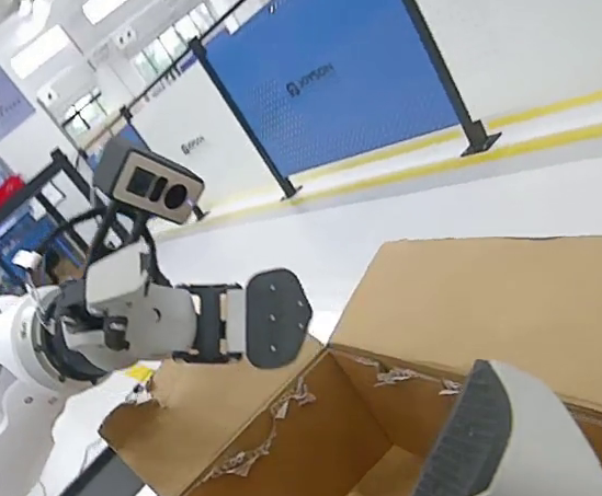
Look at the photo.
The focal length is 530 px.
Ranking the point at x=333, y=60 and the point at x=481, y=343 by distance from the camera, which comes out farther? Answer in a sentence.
The point at x=333, y=60 is farther.
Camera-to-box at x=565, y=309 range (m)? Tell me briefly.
0.38 m from the camera.
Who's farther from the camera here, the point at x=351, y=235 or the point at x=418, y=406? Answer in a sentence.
The point at x=351, y=235 sits farther back.
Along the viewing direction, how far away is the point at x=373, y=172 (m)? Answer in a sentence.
It's roughly 3.06 m from the lens.
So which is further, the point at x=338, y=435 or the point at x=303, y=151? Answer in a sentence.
The more distant is the point at x=303, y=151.
